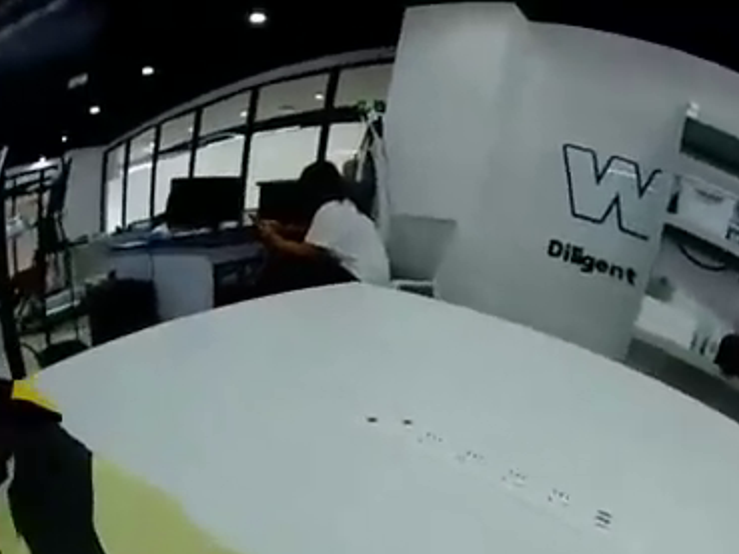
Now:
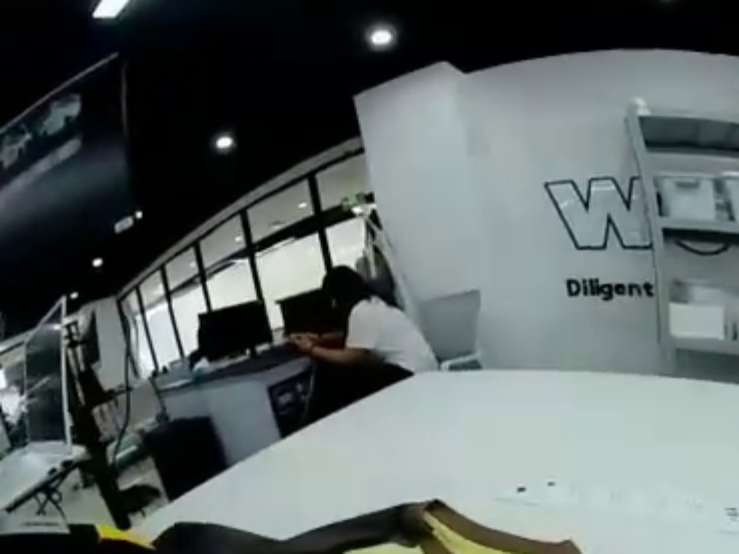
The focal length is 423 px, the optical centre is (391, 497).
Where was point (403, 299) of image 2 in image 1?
[379, 209]
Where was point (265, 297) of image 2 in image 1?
[248, 176]
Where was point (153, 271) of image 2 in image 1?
[148, 127]
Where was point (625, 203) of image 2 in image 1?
[639, 190]
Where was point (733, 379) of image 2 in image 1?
[684, 388]
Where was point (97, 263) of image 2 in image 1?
[94, 110]
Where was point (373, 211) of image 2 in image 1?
[379, 118]
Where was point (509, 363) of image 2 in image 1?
[462, 299]
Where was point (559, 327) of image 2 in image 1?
[526, 280]
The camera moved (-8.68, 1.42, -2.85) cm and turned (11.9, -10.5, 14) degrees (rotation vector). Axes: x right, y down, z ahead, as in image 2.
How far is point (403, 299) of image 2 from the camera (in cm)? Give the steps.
Match in image 1: (379, 209)
Lens distortion: too large to triangulate
Depth ≈ 229.0 cm
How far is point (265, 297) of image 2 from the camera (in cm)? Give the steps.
Match in image 1: (248, 176)
Lens distortion: too large to triangulate
Depth ≈ 382.5 cm
